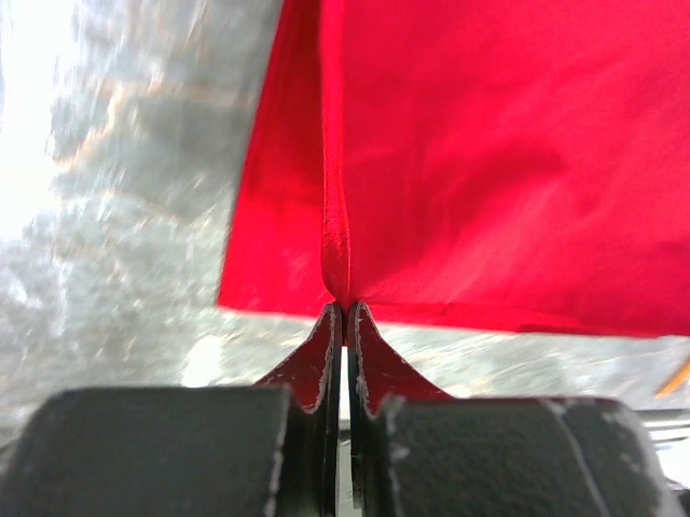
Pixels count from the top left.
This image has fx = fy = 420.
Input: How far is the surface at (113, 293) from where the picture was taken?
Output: 18.9 cm.
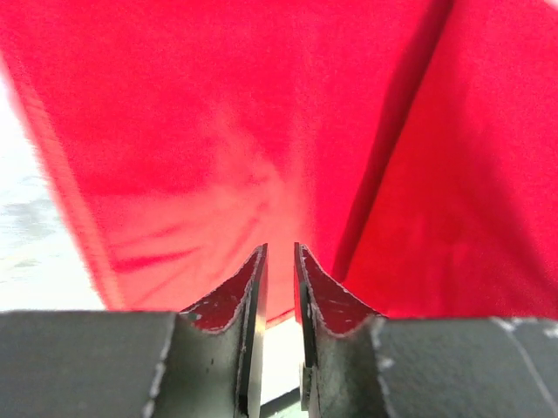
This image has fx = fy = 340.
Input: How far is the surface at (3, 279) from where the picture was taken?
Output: 14.6 cm.
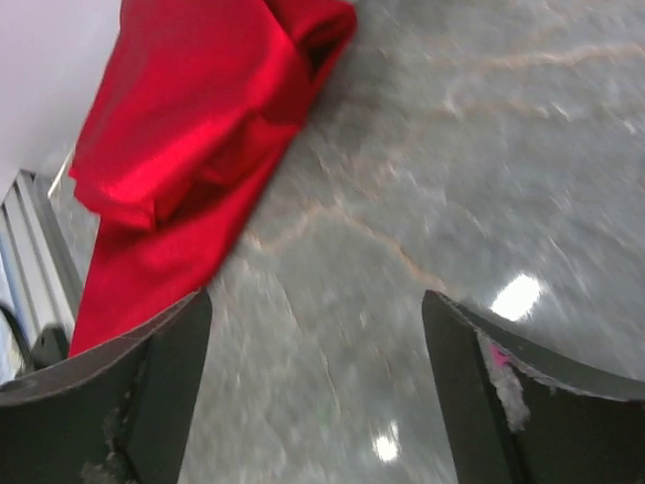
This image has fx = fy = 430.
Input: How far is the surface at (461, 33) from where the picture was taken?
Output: 18.6 cm.
